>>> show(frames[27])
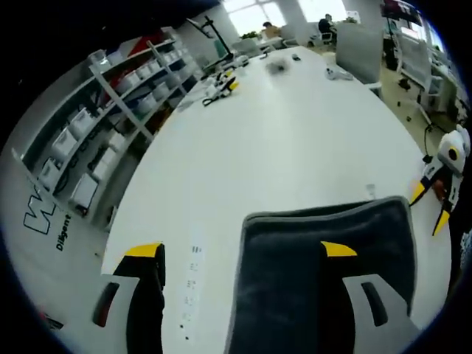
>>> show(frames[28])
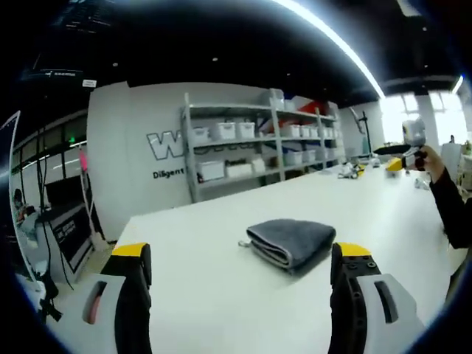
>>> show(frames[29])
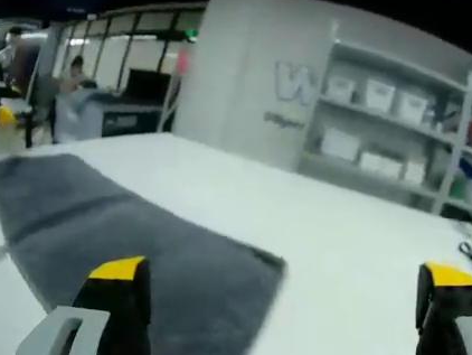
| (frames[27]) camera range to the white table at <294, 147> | 37 centimetres. |
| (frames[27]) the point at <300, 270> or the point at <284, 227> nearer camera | The point at <300, 270>. |
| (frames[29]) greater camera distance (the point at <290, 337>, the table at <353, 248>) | The table at <353, 248>. |
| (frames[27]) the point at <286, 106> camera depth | 49 centimetres. |
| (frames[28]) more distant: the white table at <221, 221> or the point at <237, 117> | The point at <237, 117>. |
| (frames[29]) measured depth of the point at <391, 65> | 173 centimetres. |
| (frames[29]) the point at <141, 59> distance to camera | 387 centimetres. |
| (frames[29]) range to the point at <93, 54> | 431 centimetres. |
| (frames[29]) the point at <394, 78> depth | 208 centimetres. |
